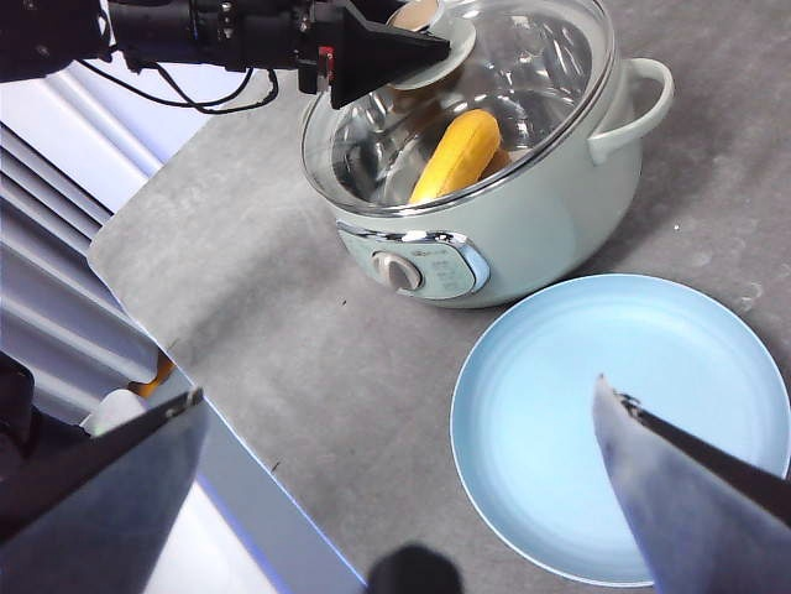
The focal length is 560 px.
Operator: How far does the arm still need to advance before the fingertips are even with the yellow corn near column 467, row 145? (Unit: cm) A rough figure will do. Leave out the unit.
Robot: 34
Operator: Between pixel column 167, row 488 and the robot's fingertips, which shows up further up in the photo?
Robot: the robot's fingertips
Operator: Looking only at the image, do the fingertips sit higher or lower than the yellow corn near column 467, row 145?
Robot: lower
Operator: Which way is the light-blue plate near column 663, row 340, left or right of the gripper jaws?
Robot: right
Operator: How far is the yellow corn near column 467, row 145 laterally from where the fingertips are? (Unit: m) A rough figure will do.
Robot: right 0.05
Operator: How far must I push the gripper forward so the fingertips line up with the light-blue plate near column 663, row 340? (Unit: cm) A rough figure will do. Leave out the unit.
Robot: 22
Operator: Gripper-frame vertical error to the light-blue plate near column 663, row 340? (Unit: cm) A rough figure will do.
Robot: down 9
